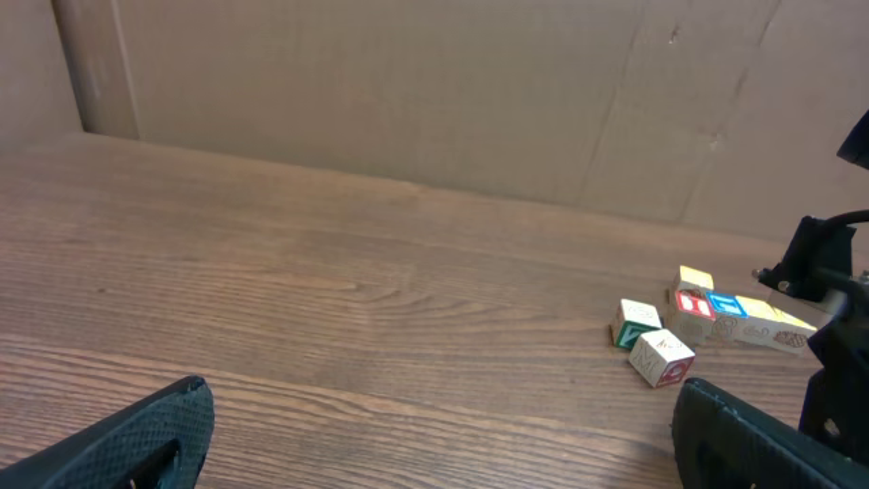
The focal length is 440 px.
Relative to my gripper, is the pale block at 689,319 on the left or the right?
right
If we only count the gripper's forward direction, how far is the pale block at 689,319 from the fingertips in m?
0.247 m
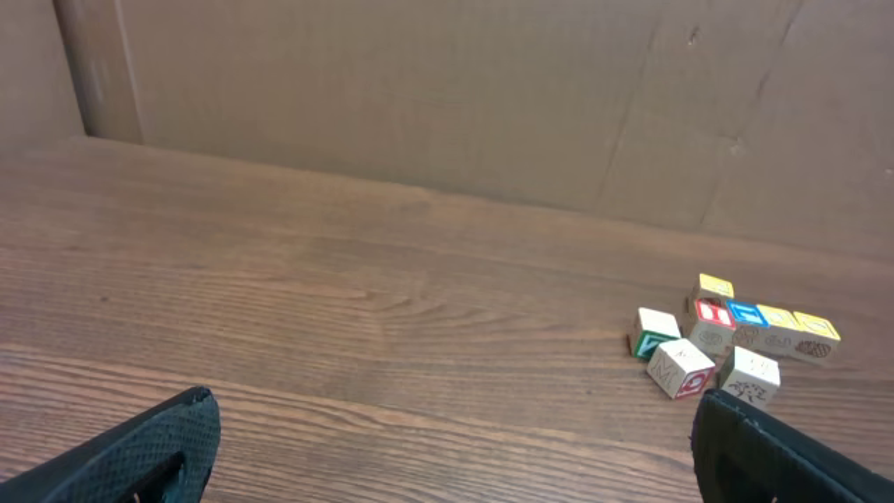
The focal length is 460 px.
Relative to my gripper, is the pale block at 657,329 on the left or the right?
right
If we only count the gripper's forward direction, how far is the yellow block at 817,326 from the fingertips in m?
0.257 m
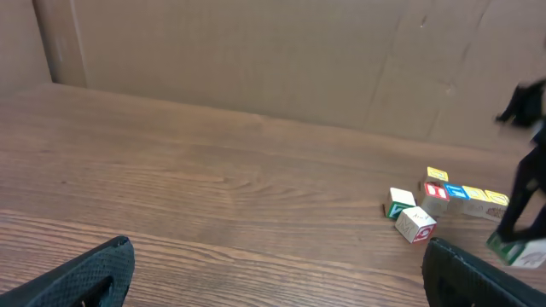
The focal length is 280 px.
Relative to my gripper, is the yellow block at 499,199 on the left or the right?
right
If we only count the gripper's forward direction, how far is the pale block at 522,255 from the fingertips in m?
0.117 m
